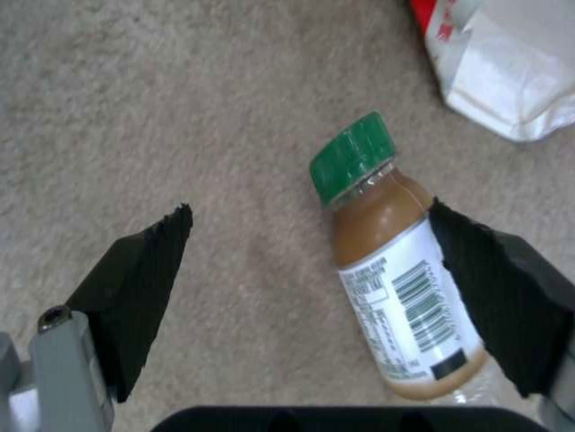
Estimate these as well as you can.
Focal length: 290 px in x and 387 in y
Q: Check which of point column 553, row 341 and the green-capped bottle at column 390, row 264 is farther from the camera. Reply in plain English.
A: I'd go with the green-capped bottle at column 390, row 264.
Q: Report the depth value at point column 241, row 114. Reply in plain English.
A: Roughly 14.4 cm from the viewpoint.
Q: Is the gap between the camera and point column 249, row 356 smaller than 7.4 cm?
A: No
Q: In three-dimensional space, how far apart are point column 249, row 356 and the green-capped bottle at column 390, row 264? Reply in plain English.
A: Around 7.1 cm, point to point.
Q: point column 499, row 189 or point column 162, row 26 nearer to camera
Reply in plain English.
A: The nearer one is point column 162, row 26.
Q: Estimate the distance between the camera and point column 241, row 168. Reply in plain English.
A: Maybe 14.2 cm.
